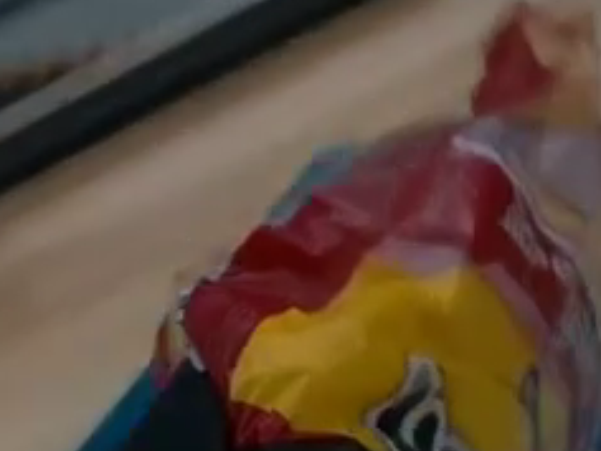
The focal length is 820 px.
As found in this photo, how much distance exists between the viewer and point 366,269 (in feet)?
0.338

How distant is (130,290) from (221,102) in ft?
0.312

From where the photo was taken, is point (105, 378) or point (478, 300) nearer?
point (478, 300)

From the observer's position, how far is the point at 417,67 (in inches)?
14.42

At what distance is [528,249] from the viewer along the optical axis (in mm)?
119

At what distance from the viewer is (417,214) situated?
0.363 ft

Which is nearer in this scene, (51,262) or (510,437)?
(510,437)

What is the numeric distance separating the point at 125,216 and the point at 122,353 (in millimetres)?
60

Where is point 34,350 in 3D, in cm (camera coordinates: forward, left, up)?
(31.3, 10.6, -5.0)

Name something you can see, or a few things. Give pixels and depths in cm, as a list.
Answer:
- red-and-yellow packet (452, 348): 10.3 cm

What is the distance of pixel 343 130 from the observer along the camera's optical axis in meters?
0.353

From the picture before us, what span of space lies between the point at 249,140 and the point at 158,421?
27.7cm

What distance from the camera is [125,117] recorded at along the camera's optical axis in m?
0.356

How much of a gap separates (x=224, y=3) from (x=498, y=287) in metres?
0.289

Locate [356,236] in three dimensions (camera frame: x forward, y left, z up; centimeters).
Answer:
(10.9, -0.7, -0.2)

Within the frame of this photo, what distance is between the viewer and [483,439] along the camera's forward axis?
0.352 ft

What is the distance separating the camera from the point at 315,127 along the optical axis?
0.355 meters

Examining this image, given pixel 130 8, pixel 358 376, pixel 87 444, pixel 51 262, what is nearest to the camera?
pixel 358 376
